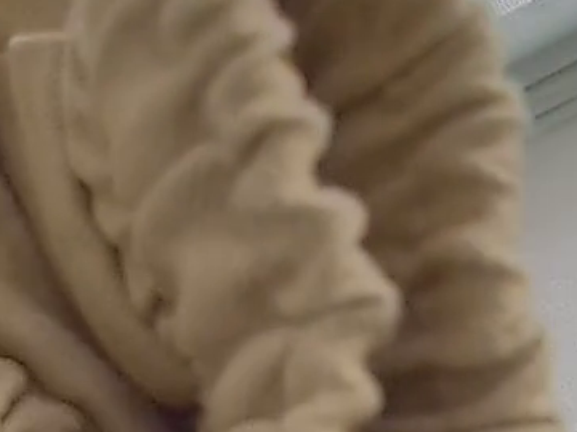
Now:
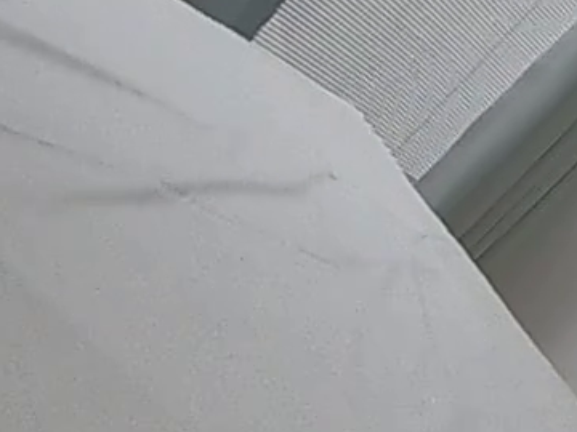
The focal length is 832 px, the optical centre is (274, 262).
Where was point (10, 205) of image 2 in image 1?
out of view
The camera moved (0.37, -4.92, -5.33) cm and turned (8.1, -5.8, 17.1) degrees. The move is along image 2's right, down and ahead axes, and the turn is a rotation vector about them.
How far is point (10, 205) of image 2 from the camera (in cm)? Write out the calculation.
In image 1: out of view, so can't triangulate
Depth by eye: about 50.4 cm
